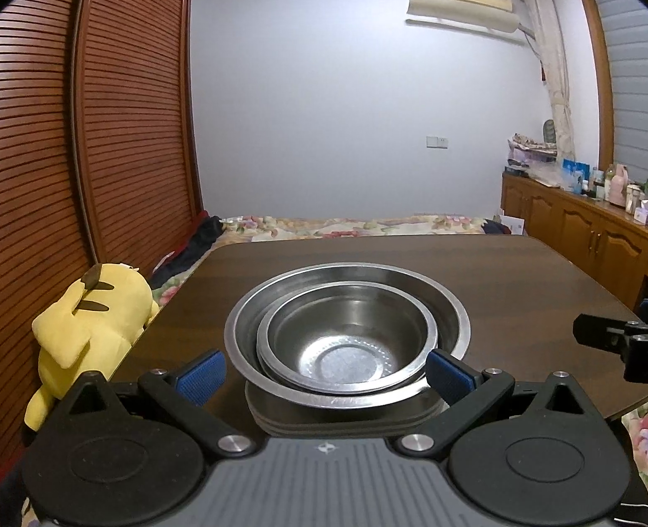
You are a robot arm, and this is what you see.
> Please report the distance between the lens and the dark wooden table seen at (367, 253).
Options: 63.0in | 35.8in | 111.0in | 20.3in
20.3in
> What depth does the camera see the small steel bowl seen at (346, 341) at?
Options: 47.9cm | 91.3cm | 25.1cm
25.1cm
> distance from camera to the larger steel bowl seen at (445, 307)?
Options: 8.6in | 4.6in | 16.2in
8.6in
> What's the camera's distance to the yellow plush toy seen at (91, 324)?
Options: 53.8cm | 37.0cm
53.8cm
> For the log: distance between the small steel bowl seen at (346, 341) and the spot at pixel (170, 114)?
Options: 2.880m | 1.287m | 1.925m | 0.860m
1.287m
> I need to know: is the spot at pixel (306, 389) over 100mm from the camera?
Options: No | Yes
Yes
